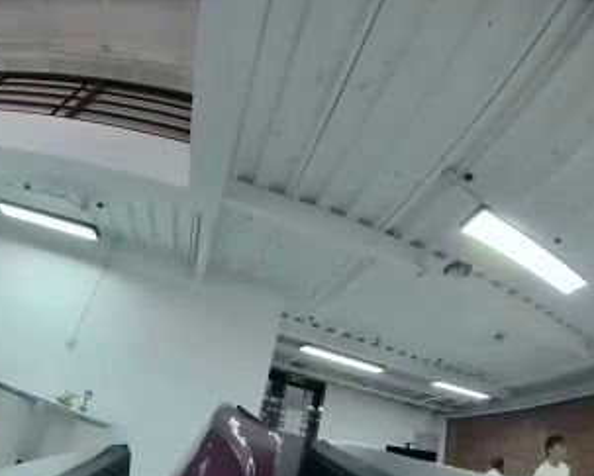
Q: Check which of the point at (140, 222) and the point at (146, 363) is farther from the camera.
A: point at (140, 222)
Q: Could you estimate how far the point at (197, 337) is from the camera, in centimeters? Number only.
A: 262
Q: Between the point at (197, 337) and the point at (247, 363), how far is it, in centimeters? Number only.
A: 57
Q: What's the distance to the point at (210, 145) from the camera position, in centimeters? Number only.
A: 166
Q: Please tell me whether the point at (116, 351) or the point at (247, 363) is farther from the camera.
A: point at (247, 363)
